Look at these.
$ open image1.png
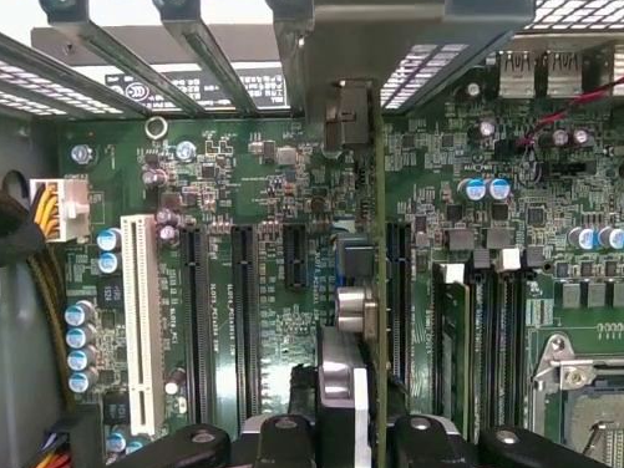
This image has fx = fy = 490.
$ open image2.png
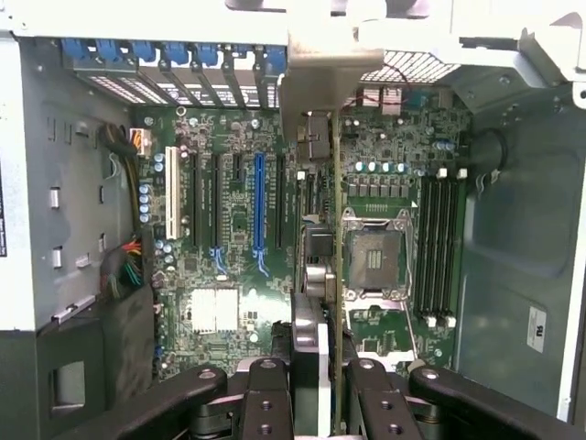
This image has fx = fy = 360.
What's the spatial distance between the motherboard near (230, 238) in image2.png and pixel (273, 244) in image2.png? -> I get 4.2 centimetres.
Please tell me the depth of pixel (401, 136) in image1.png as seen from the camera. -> 19.6 centimetres, roughly.
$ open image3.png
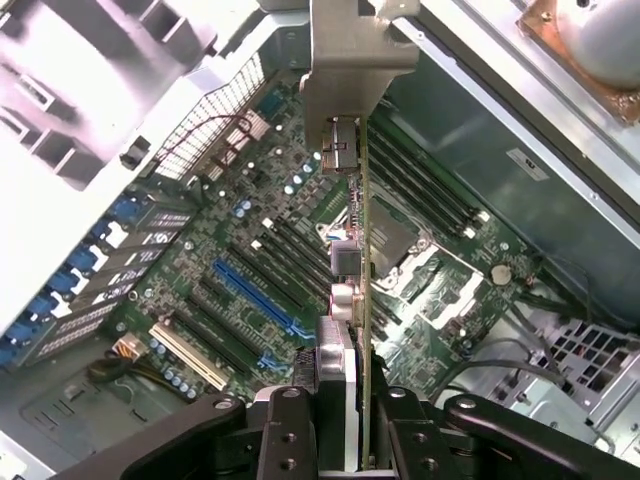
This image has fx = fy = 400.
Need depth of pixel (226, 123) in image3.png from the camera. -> Estimated at 32.4 centimetres.
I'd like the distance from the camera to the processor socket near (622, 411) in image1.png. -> 20.4 centimetres from the camera.
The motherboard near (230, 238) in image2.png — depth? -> It's 35.3 centimetres away.
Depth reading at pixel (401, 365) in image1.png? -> It's 20.0 centimetres away.
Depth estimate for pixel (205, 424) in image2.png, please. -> Pixel (205, 424) in image2.png sits about 9.1 centimetres away.
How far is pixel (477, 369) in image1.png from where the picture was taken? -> It's roughly 20.3 centimetres from the lens.
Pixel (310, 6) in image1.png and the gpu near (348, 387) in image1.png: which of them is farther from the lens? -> Looks like the gpu near (348, 387) in image1.png.
